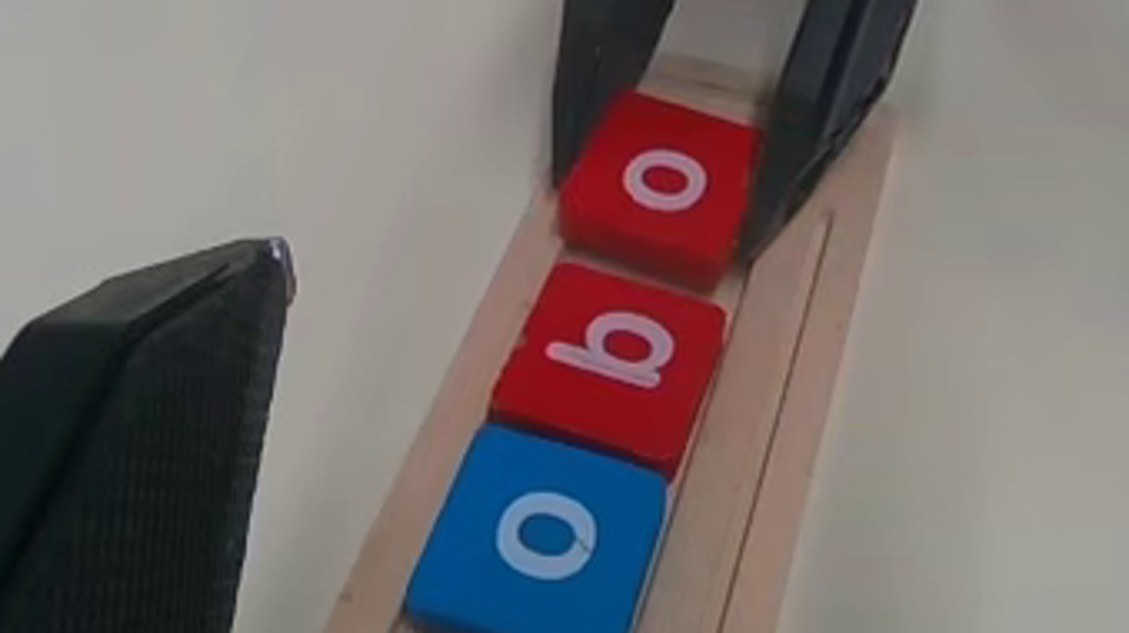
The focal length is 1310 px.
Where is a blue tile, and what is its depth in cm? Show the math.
Location: (541, 548)
Edge pixels: (441, 519), (644, 585)
Size in the image = √((644 - 441)² + (585 - 519)²) = 213 px
Physical size ≈ 3.1 cm
Depth = focal length × physical size / size in the image = 1310 × 3.1 / 213 = 19.1 cm
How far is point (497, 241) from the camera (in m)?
0.234
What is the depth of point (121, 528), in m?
0.071
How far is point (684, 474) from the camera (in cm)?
20.3
